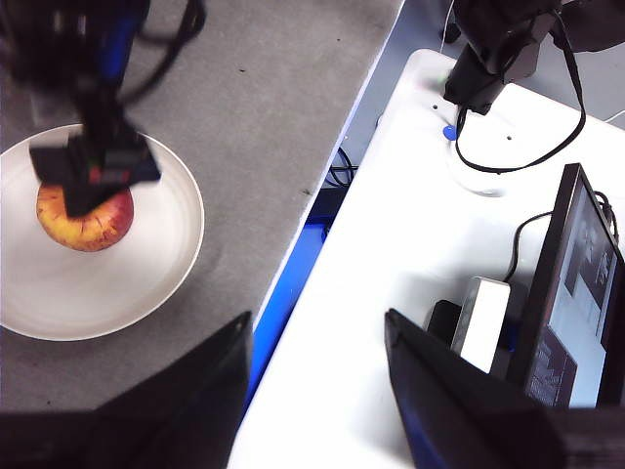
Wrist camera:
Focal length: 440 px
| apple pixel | (86, 218) |
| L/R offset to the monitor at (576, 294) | Right by 19 centimetres |
